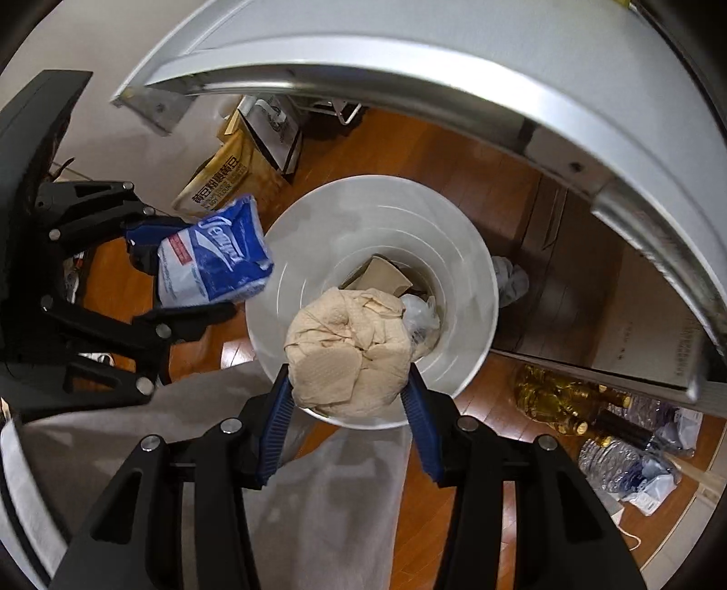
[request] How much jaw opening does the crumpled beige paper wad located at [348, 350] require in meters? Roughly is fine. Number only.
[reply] 0.05
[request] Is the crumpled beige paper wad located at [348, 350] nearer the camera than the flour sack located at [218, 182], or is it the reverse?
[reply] crumpled beige paper wad
